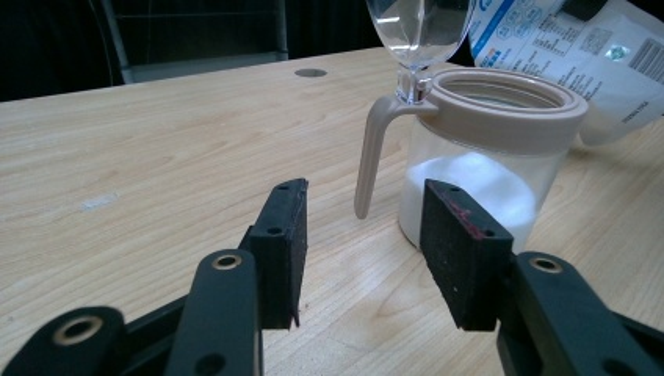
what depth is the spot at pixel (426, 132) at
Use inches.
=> 6.8 in
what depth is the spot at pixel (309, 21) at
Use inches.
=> 72.5 in
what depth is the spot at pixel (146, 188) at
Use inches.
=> 9.9 in
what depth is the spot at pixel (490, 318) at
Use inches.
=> 3.0 in
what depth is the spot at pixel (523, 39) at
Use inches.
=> 11.4 in
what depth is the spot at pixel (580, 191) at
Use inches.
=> 10.5 in
